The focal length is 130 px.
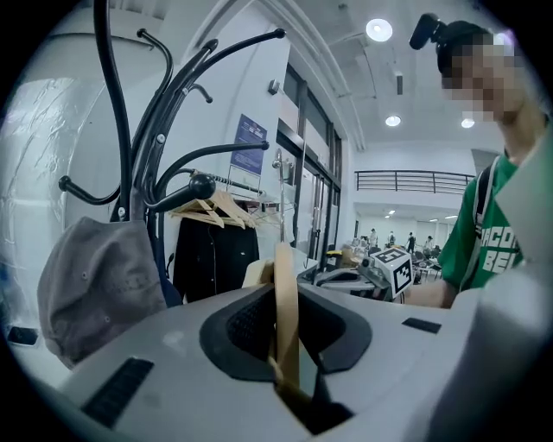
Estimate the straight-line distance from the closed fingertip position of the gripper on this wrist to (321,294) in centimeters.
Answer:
3.8

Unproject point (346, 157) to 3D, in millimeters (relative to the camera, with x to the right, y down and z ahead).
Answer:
(2267, -2130, 3836)

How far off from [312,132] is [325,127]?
1.14 meters

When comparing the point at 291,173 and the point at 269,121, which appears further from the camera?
the point at 291,173

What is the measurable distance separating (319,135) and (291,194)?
203.1cm

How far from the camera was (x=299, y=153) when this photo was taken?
6.899 ft

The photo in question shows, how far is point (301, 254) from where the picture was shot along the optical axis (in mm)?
1274

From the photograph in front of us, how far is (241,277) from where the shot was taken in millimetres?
655

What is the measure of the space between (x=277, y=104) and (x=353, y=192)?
417.0cm

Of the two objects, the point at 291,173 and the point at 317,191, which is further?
the point at 317,191

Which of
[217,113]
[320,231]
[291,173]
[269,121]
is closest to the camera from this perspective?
[217,113]

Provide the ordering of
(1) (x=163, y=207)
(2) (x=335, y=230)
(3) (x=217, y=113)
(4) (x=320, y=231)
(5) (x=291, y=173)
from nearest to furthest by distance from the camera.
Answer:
(1) (x=163, y=207), (3) (x=217, y=113), (5) (x=291, y=173), (4) (x=320, y=231), (2) (x=335, y=230)

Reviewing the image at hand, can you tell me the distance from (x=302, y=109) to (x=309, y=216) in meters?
2.26

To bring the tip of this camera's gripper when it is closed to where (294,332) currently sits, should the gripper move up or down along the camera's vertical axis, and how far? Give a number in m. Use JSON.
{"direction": "down", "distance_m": 0.021}

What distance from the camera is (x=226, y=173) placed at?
85.9 cm

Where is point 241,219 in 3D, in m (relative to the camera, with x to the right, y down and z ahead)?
(-0.167, -0.006, 0.579)

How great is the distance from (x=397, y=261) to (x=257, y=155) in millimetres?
1138

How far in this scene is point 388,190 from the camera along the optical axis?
373.3 cm

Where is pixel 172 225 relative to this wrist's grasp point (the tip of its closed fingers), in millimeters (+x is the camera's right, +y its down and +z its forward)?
(-614, -26, 518)

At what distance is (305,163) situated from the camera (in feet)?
7.60

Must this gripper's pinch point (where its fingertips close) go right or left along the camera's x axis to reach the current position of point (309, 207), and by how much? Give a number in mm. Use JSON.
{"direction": "right", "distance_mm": 640}

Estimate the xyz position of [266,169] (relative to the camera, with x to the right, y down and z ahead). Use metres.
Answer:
(-0.106, -0.468, 1.136)

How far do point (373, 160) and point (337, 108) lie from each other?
2.42m

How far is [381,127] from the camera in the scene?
116.63 inches

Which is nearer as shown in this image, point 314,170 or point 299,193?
point 299,193

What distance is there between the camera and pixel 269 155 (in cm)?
114.0

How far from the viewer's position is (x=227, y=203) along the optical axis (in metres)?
0.63
